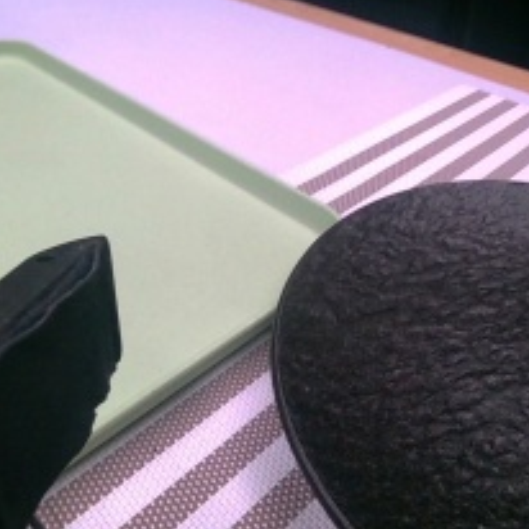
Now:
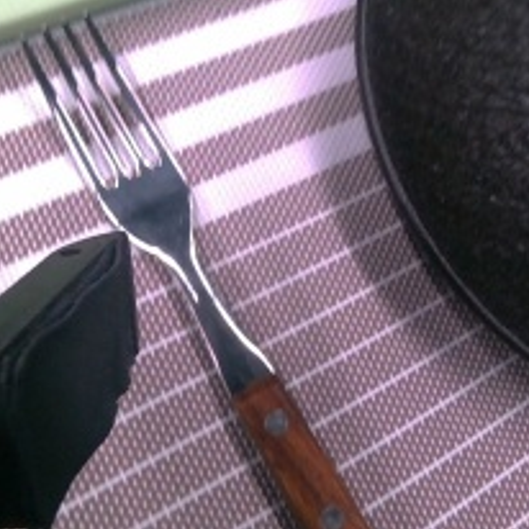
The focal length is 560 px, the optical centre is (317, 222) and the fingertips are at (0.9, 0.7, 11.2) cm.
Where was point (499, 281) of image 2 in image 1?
out of view
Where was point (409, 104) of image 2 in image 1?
[354, 464]
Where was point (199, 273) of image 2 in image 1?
out of view
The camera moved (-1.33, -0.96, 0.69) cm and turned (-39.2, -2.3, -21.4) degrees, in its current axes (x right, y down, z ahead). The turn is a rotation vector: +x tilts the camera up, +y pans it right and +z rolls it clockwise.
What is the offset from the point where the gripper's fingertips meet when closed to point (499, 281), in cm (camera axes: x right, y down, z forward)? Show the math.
Same point in image 1: out of view, so can't triangulate
Depth ~ 14.9 cm
Right of the camera = (x - centre x) * depth / focal length = (499 - 317) * 14.9 / 560 = 4.8 cm
Down from the camera = (y - centre y) * depth / focal length = (281 - 222) * 14.9 / 560 = 1.6 cm
Offset = (right, down, depth) - fingertips = (4.8, 1.6, 14.9) - (0.9, 0.7, 11.2) = (3.9, 0.9, 3.7) cm
Would closing now pinch that exact spot? no
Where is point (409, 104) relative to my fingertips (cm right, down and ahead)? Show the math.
Same point in image 1: (354, 464)
Lens distortion: small
Without the rotation = (354, 464) rotated by (39.2, 2.3, 21.4) degrees = (359, 73)
Disparity in x = 359 - 409 = -50 px
Pixels from centre = 359 - 317 = 42 px
Depth = (focal length * move right - pixels from centre * move ahead) / disparity = (560 * (-1.33) - 42 * 0.69) / (-50) = (-744.8 - 28.98) / (-50) = -773.78 / (-50) = 15.5 cm
Right of the camera = (x - centre x) * depth / focal length = (409 - 317) * 15.5 / 560 = 2.5 cm
Down from the camera = (y - centre y) * depth / focal length = (104 - 222) * 15.5 / 560 = -3.3 cm
Offset = (right, down, depth) - fingertips = (2.5, -3.3, 15.5) - (0.9, 0.7, 11.2) = (1.6, -4.0, 4.3) cm
Would closing now pinch that exact spot? no
